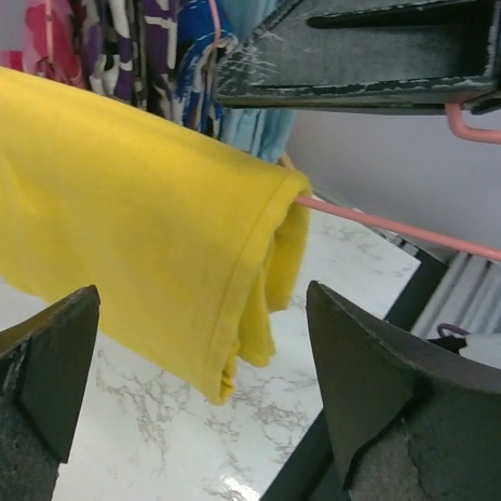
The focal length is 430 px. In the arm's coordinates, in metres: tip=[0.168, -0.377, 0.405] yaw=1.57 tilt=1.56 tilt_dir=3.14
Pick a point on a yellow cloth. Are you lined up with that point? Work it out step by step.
Yellow cloth: at (148, 204)
Where the gripper would land if lowered straight down: (179, 488)
Error right in the picture ≈ -0.025 m
Error up in the picture ≈ 0.076 m
Picture right, in the arm's axes = (cos(yaw), sin(yaw)) = (cos(1.57), sin(1.57)) = (0.001, 1.000)
Picture up, in the arm's axes = (-sin(yaw), cos(yaw)) = (-1.000, 0.001)
Move = error right * picture right + error up * picture up = -0.025 * (0.001, 1.000) + 0.076 * (-1.000, 0.001) = (-0.076, -0.025) m
New position = tip + move = (0.168, -0.377) + (-0.076, -0.025) = (0.092, -0.402) m
Distance to move = sqrt((-0.076)^2 + (-0.025)^2) = 0.080 m
Lined up (within 0.02 m)? 0.080 >= 0.02, so no
